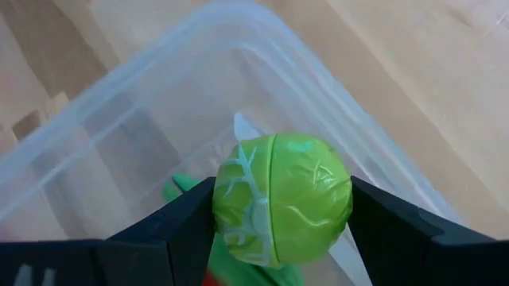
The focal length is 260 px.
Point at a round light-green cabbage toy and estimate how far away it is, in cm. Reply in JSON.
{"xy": [283, 198], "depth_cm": 8.1}
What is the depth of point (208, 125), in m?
0.159
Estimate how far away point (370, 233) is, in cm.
8.4
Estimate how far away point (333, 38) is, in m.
0.159
